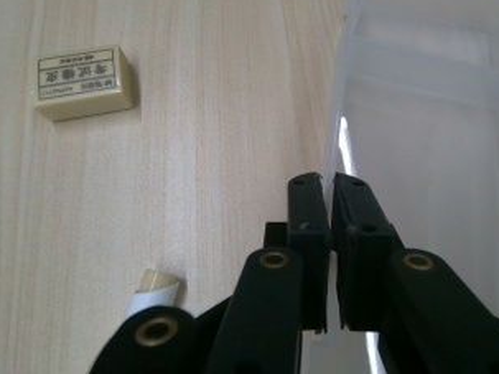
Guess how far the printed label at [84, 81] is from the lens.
13.1 centimeters
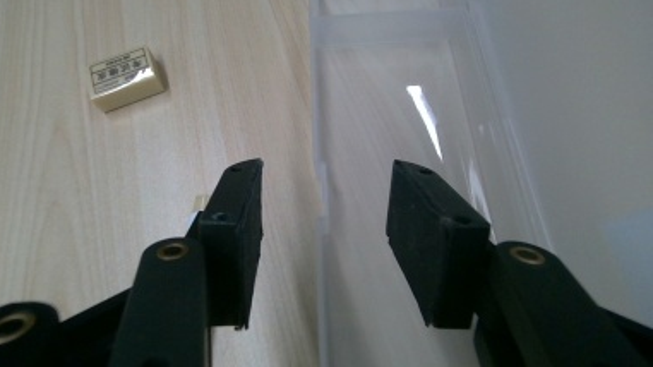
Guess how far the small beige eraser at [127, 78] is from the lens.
17.5 centimeters
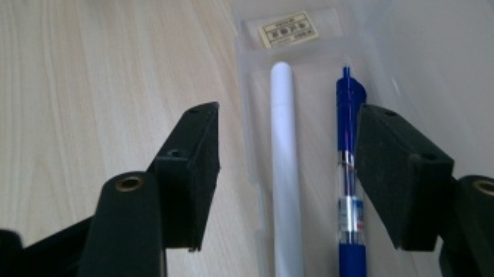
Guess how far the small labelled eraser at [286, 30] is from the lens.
20.9 centimeters
